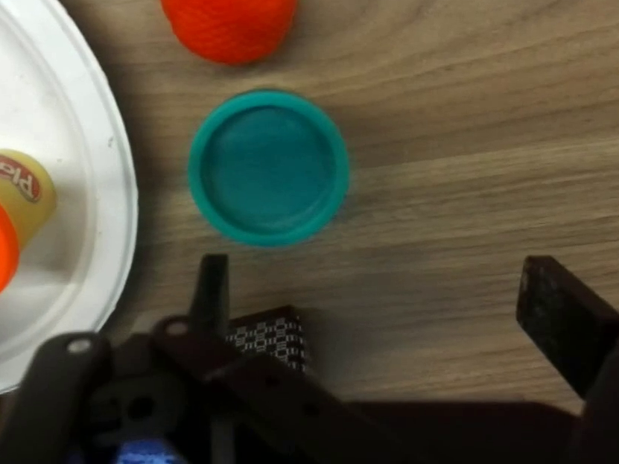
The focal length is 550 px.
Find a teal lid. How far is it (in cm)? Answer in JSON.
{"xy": [269, 168], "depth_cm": 17.7}
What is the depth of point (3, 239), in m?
0.178
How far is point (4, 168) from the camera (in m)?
0.203
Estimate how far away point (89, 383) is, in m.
0.098
